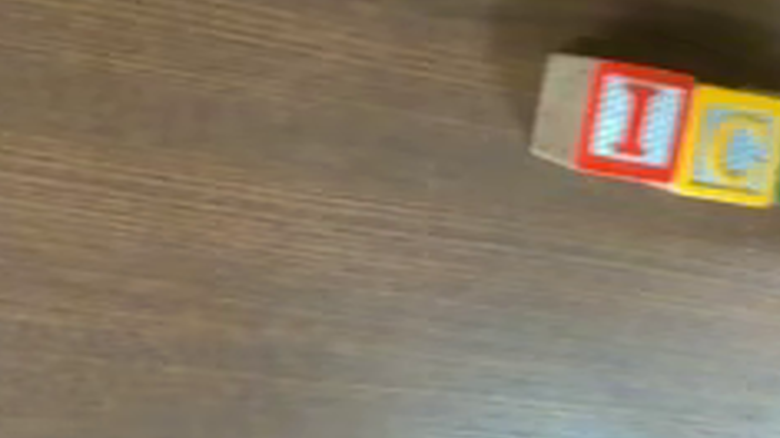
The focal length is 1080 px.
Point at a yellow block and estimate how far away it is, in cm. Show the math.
Location: (738, 134)
Opposite edges: (722, 199), (745, 96)
Size in pixels = √((745 − 722)² + (199 − 96)²) = 106 px
Real size ≈ 2.9 cm
Depth = focal length × real size / size in pixels = 1080 × 2.9 / 106 = 29.5 cm
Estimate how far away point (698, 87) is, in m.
0.286
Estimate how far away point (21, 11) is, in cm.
28.1
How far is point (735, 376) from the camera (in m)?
0.336
